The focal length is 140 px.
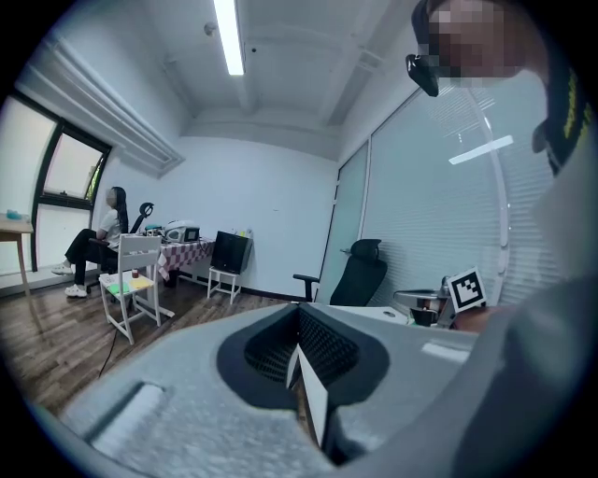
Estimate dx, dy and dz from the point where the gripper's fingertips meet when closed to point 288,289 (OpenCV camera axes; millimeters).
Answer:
(-183, 839, 2107)

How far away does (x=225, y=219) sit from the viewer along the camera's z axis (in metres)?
2.072

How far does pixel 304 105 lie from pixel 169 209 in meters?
3.117

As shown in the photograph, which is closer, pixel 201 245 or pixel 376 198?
pixel 376 198

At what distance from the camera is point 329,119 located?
2259mm

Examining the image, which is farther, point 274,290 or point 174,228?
point 274,290

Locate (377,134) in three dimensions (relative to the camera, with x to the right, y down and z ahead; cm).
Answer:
(85.3, -110.4, 122.9)

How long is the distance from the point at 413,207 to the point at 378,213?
1.176 ft

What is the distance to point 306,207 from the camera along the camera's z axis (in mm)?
2241

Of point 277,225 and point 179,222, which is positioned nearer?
point 179,222

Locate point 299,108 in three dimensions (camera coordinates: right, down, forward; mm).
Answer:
(11, -2499, 2212)

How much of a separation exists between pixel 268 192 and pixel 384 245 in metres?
1.806

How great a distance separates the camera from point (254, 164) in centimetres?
213.1

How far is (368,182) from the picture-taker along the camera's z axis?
1320 mm

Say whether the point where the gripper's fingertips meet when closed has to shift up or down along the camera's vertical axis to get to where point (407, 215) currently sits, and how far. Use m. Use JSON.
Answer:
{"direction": "up", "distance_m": 0.190}

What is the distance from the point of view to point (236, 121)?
83.85 inches

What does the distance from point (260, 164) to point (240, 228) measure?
3.589 ft

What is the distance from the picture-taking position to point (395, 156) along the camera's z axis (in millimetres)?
950

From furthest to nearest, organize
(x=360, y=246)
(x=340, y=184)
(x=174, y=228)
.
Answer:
(x=340, y=184) → (x=174, y=228) → (x=360, y=246)

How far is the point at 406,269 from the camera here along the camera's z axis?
732 millimetres

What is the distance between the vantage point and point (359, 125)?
1.643 metres

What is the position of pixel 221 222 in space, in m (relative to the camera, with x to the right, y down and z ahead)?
(-1.218, -0.206, 2.065)

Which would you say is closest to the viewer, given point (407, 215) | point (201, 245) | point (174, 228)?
point (407, 215)

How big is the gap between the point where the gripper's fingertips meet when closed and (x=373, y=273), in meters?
0.898

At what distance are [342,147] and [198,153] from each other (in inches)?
101.46

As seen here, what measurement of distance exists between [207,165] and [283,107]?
6.047 feet

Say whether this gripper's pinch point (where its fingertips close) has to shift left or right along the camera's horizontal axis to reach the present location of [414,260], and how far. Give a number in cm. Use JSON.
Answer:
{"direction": "right", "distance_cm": 67.3}
